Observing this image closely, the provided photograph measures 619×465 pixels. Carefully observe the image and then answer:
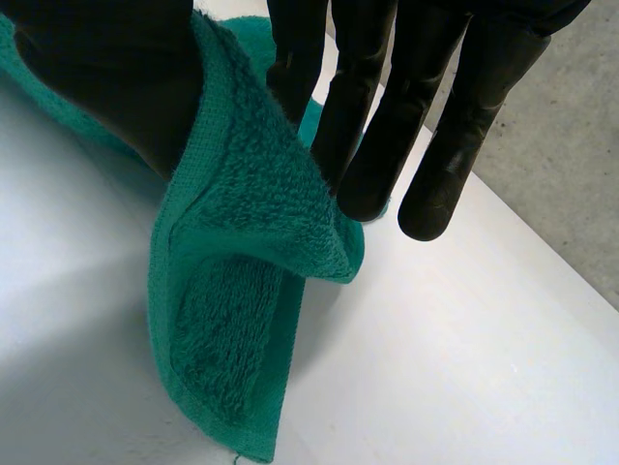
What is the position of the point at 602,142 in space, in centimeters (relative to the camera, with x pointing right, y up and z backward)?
(39.3, 11.5, -50.1)

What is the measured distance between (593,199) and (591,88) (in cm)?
14.7

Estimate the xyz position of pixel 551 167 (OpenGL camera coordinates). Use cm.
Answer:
(35.1, 8.9, -54.0)

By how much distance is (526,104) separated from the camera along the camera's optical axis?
538mm

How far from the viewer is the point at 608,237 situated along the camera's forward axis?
0.524m

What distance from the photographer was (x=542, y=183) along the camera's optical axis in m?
0.553

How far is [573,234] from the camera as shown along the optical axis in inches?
21.54

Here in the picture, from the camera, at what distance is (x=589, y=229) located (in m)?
0.534

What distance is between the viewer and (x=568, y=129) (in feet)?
1.700

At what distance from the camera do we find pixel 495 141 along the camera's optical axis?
572 mm

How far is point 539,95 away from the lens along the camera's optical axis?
52.7 centimetres

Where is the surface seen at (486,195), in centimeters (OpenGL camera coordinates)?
(27.1, 5.1, -56.9)

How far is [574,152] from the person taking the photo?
52.1 centimetres
